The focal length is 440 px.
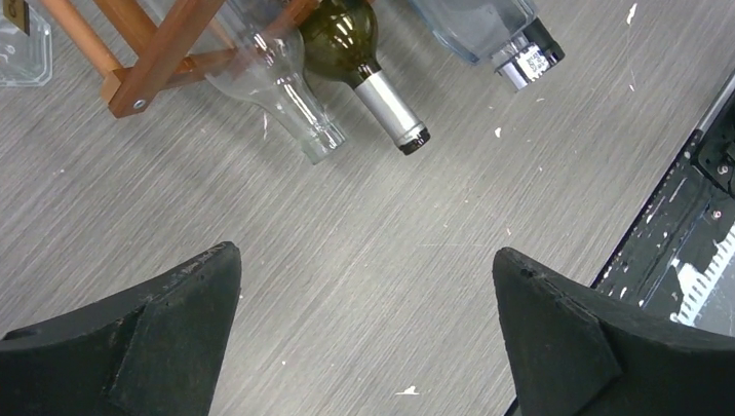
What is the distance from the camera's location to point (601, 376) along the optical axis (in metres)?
0.078

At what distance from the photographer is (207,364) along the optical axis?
4.75 inches

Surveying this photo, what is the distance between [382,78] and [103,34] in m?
0.256

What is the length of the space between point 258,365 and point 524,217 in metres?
0.307

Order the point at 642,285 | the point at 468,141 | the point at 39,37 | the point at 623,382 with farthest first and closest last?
the point at 642,285 > the point at 468,141 > the point at 39,37 > the point at 623,382

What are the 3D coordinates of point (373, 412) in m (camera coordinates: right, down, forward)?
(0.006, 0.197, 0.432)

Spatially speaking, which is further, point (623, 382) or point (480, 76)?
point (480, 76)

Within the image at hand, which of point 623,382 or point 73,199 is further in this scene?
point 73,199

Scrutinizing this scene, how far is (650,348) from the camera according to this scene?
0.064 metres

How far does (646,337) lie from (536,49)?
27.7cm

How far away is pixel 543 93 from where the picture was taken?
19.08 inches

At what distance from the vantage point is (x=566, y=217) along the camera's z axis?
1.590 feet

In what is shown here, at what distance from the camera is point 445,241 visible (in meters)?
0.454

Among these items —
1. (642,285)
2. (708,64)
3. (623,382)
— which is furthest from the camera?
(708,64)

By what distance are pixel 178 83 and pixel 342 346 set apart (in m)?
0.277

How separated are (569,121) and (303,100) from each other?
0.343 m

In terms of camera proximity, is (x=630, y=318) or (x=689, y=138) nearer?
(x=630, y=318)

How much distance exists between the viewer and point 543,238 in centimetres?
47.8

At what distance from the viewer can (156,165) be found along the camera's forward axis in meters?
0.397

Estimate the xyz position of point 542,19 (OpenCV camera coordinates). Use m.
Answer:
(0.197, -0.212, 0.488)

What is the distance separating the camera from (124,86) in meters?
0.232

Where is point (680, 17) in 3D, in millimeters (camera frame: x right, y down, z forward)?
(384, -233, 529)

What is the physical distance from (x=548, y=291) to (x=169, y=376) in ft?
0.285
